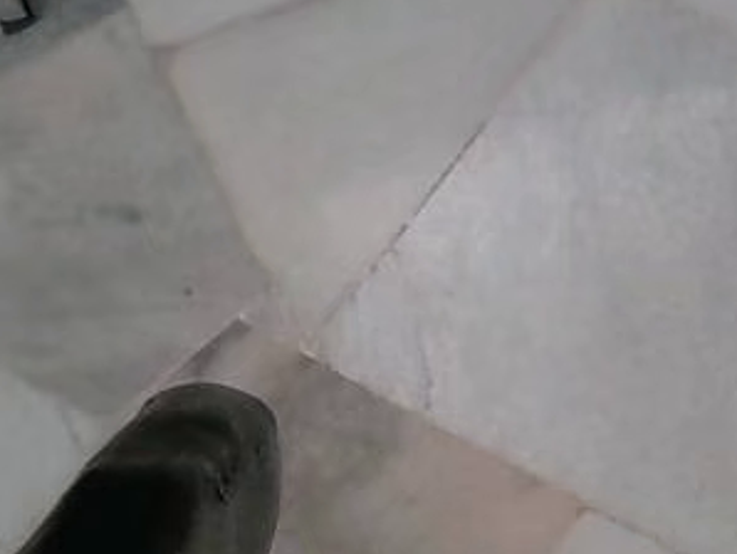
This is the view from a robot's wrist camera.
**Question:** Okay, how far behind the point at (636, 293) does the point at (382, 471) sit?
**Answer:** about 0.104m

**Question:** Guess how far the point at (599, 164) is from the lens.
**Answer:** about 0.669m

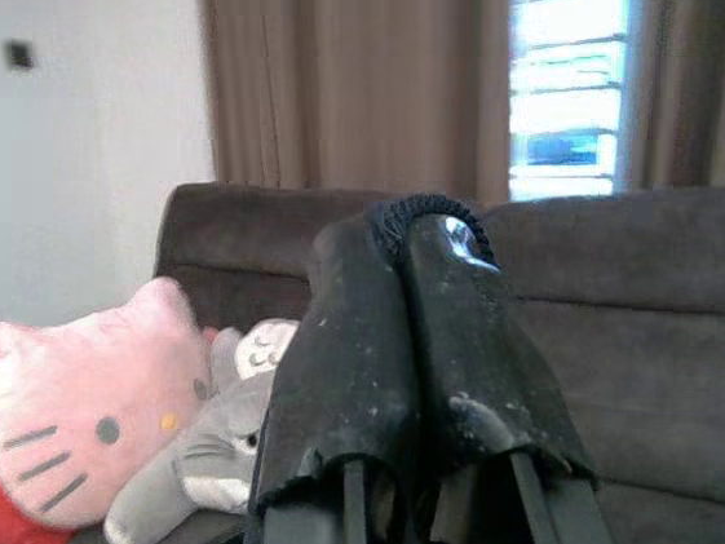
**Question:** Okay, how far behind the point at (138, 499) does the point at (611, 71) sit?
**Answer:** about 0.435m

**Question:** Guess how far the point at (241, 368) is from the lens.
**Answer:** about 0.951m

